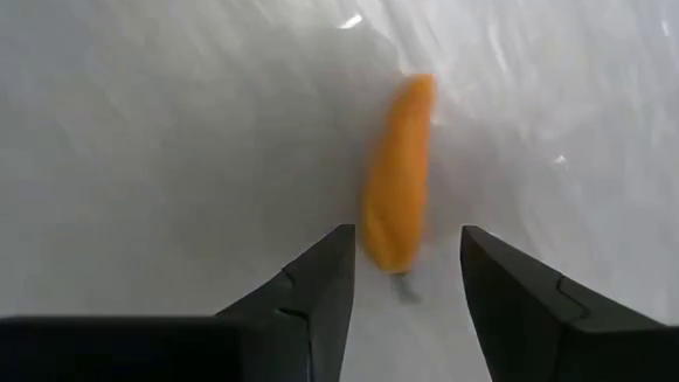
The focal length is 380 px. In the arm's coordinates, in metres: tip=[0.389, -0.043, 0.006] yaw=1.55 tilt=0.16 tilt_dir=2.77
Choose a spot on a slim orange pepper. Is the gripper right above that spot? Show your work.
Slim orange pepper: pixel (397, 183)
Going straight down, the gripper lands at: (412, 238)
Error right in the image ≈ -0.004 m
Error up in the image ≈ 0.016 m
Image right, in the arm's axes = (cos(yaw), sin(yaw)) = (cos(1.55), sin(1.55)) = (0.021, 1.000)
Image up, in the arm's axes = (-sin(yaw), cos(yaw)) = (-1.000, 0.021)
Move = error right * image right + error up * image up = -0.004 * (0.021, 1.000) + 0.016 * (-1.000, 0.021) = (-0.016, -0.004) m
New position = tip + move = (0.389, -0.043) + (-0.016, -0.004) = (0.373, -0.047) m
Distance to move = sqrt((-0.016)^2 + (-0.004)^2) = 0.016 m
Lined up (within 0.02 m)? 0.016 < 0.02, so yes
